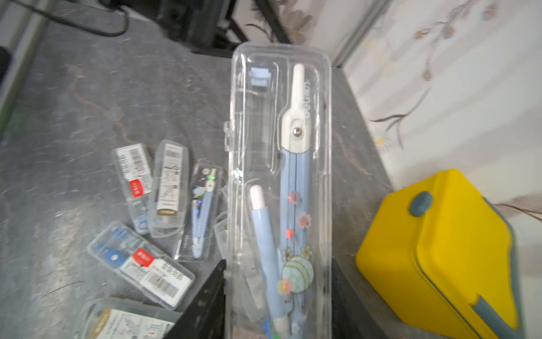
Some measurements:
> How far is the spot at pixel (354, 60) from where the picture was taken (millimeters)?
635mm.
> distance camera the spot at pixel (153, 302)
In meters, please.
0.238m.
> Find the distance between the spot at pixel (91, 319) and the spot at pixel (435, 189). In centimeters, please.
49.7cm.
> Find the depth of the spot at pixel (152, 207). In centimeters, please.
25.6cm.
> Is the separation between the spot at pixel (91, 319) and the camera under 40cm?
Yes.
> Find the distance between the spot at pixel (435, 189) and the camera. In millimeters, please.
320mm.
